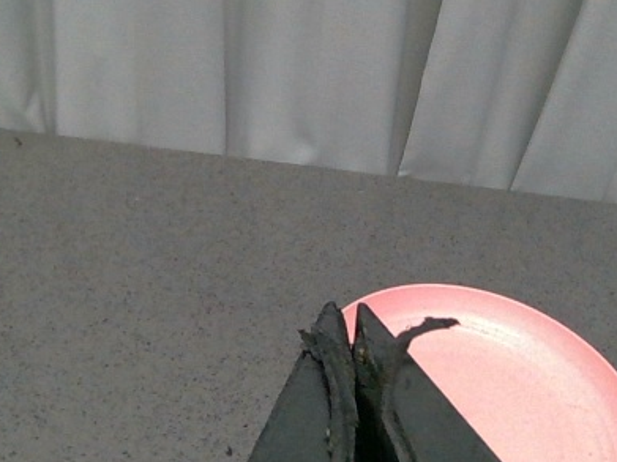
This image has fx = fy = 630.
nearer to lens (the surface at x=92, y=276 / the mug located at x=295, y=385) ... Mug not visible.
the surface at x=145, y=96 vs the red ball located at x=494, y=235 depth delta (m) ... Not found.
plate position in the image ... x=548, y=398
